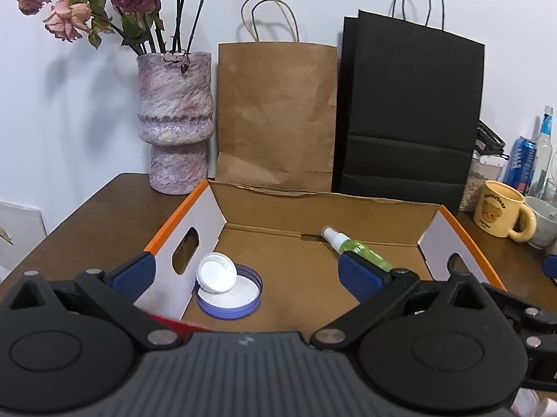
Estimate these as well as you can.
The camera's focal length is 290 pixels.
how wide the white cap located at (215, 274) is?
41 millimetres
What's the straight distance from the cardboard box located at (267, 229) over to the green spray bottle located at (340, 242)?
103 millimetres
